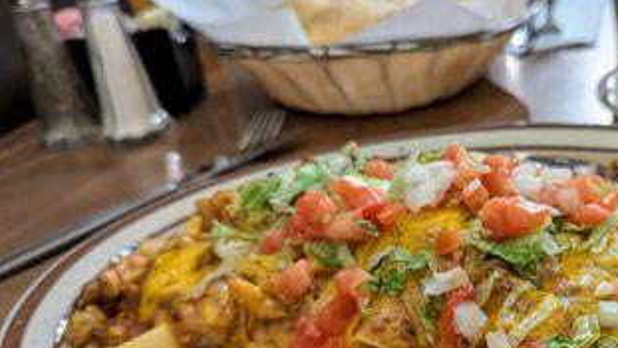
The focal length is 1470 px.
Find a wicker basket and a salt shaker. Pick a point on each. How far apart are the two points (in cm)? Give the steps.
Wicker basket: at (368, 72), depth: about 79.8 cm
Salt shaker: at (116, 66), depth: about 83.3 cm
Gap in the image plane: about 14.6 cm
Depth gap = 83.3 - 79.8 = 3.5 cm
Straight-line distance = sqrt(gap in the image plane^2 + depth gap^2) = sqrt(14.6^2 + 3.5^2) = 15.0 cm
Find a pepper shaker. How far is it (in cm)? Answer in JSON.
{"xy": [50, 70], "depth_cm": 83.6}
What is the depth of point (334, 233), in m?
0.594
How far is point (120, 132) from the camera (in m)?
0.838
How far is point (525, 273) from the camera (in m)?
0.564
